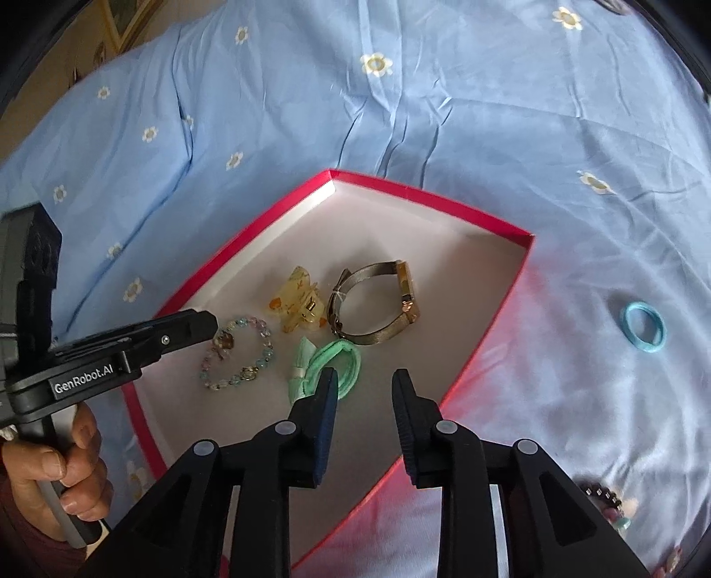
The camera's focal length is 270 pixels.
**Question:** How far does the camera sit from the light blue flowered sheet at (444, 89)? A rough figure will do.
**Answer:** 27 cm

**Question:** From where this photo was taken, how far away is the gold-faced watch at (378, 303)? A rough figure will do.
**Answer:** 18 cm

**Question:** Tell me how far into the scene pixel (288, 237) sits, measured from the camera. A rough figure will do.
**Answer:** 25 cm

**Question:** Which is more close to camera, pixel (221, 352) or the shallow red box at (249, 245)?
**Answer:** Pixel (221, 352)

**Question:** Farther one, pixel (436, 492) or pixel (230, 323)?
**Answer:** Pixel (230, 323)

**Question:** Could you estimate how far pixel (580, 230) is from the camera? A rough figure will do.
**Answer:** 16 cm

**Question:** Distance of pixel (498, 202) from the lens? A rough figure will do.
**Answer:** 20 cm

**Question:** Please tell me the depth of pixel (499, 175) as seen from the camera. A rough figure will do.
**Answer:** 22 cm

